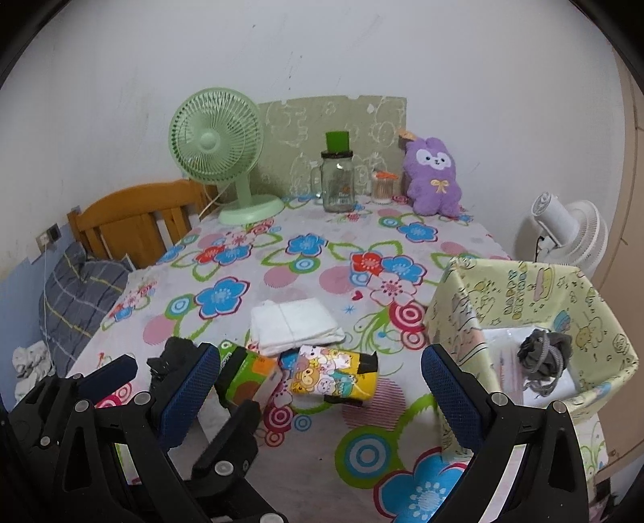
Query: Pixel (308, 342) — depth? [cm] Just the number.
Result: 23.9
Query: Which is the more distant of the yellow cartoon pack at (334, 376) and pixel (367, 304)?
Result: pixel (367, 304)
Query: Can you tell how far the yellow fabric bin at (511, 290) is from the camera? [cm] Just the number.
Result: 19.6
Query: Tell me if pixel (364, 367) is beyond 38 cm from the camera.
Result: No
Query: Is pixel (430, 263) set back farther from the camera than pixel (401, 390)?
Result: Yes
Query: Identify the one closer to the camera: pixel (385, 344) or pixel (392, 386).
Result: pixel (392, 386)
